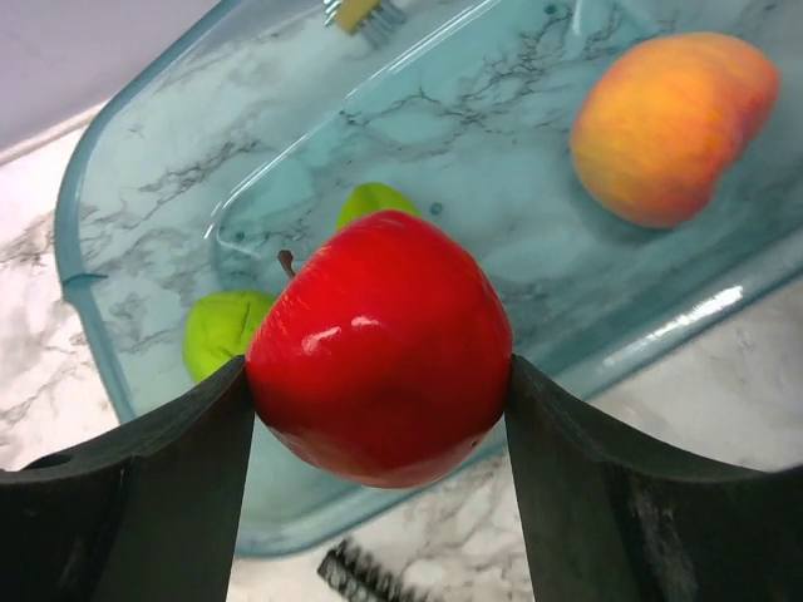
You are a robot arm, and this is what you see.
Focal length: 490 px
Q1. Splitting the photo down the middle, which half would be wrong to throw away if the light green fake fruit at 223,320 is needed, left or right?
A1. Left

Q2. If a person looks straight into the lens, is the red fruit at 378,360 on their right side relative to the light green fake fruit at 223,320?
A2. No

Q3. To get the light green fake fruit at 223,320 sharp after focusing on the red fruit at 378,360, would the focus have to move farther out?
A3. Yes

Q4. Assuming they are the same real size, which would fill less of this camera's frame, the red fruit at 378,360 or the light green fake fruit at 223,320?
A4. The light green fake fruit

